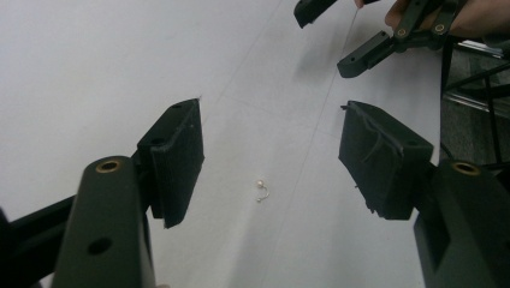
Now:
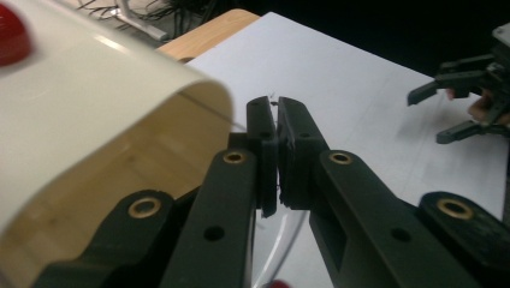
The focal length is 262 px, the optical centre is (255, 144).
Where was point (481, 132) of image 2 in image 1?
[400, 48]
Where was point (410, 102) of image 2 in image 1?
[302, 21]
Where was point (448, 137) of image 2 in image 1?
[353, 65]
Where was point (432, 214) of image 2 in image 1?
on the gripper
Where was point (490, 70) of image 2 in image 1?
out of view
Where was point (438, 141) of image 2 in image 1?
[341, 73]
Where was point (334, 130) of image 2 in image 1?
[203, 83]
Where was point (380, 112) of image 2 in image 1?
[273, 43]
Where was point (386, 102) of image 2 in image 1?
[282, 28]
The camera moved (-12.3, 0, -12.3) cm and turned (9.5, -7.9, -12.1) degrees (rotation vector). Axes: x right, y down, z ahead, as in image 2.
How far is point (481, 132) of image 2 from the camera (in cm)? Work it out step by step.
Match in image 1: (400, 48)
Lens distortion: small
Corrected for the turn = (400, 48) rotated by (-9.5, 7.9, 12.1) degrees = (458, 126)
Parallax in x = 458 - 481 = -23 px
Pixels from centre = 458 - 255 = 203 px
Depth = (focal length · move right - pixels from centre · move ahead) / parallax = (262 · (-12.3) - 203 · (-12.3)) / (-23) = (-3222.6 - (-2496.9)) / (-23) = -725.7 / (-23) = 31.6 cm
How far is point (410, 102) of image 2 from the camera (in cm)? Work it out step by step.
Match in image 1: (302, 21)
Lens distortion: small
Corrected for the turn = (302, 21) rotated by (-9.5, 7.9, 12.1) degrees = (357, 82)
Parallax in x = 357 - 410 = -53 px
Pixels from centre = 357 - 255 = 102 px
Depth = (focal length · move right - pixels from centre · move ahead) / parallax = (262 · (-12.3) - 102 · (-12.3)) / (-53) = (-3222.6 - (-1254.6)) / (-53) = -1968 / (-53) = 37.1 cm
